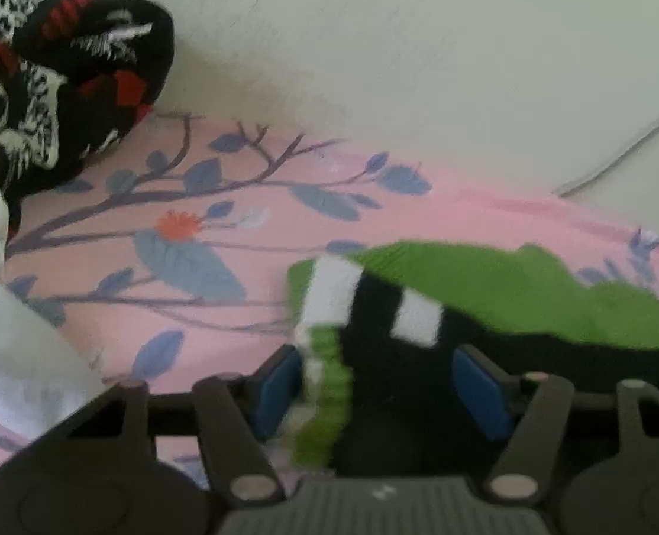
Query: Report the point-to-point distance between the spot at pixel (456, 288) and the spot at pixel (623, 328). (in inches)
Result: Roughly 5.2 in
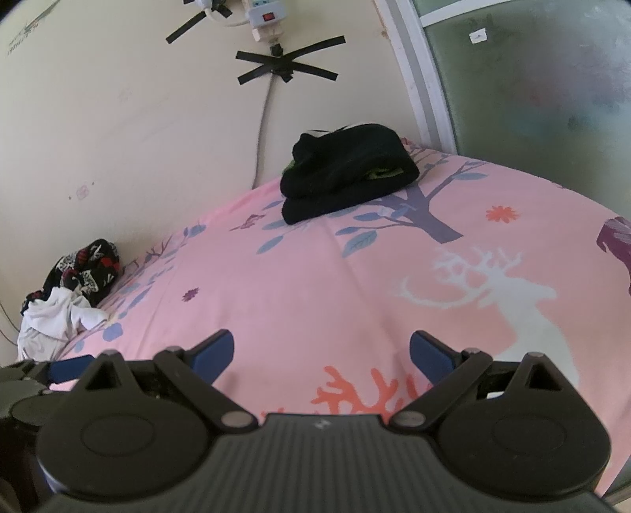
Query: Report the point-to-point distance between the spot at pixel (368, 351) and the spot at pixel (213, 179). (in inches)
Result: Roughly 19.7 in
